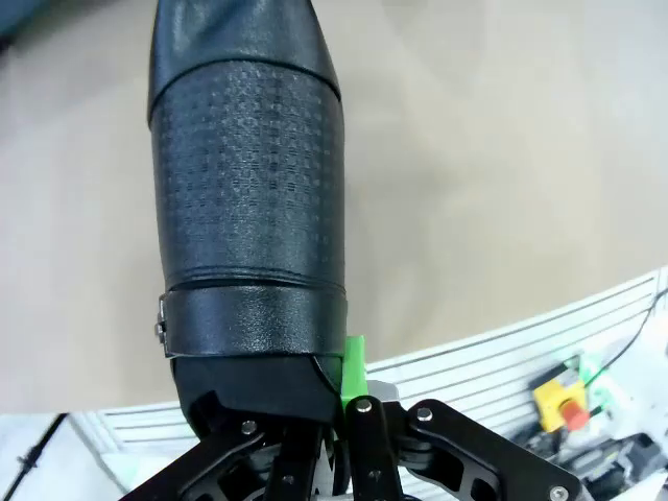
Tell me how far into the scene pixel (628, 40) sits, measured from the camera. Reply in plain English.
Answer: It's 239 millimeters away.
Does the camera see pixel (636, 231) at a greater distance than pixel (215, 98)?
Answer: yep
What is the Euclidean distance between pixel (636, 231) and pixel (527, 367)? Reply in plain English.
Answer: They're about 289 millimeters apart.
